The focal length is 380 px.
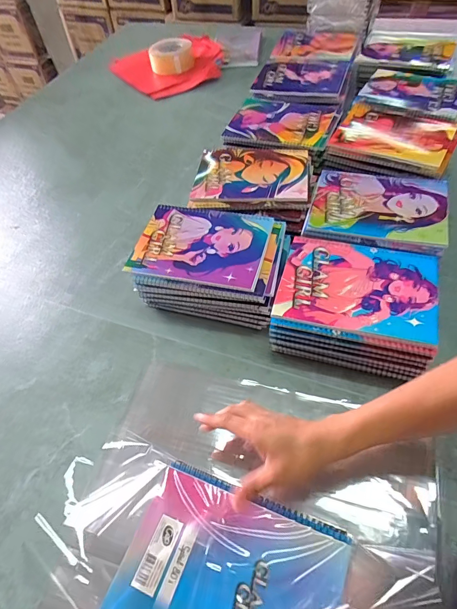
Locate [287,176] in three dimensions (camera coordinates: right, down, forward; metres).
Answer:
(0.103, -0.223, 0.656)

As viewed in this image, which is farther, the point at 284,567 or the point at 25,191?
the point at 25,191

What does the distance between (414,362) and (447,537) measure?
0.619 feet

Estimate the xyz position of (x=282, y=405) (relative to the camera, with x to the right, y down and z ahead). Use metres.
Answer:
(0.073, 0.136, 0.504)

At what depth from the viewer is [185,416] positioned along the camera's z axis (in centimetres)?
50.2

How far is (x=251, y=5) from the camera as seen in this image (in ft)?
5.939

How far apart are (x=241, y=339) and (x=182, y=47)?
41.05 inches

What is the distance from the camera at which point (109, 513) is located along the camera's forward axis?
388mm

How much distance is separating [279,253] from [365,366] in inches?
7.96

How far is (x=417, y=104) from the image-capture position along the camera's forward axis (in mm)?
777

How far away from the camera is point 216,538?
0.367m

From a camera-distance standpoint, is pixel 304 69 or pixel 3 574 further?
pixel 304 69

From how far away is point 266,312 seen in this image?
53.7cm

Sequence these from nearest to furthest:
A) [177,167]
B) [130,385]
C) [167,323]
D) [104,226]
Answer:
[130,385] < [167,323] < [104,226] < [177,167]

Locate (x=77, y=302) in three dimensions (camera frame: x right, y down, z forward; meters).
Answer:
(-0.259, -0.003, 0.647)

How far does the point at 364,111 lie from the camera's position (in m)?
0.766

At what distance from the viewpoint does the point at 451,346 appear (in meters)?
0.554

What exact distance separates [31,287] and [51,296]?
0.048 m

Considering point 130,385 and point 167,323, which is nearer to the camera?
point 130,385

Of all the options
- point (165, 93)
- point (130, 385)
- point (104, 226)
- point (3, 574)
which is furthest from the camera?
point (165, 93)

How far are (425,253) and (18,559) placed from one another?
638mm

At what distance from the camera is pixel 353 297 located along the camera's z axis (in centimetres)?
49.2

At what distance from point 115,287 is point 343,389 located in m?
0.410
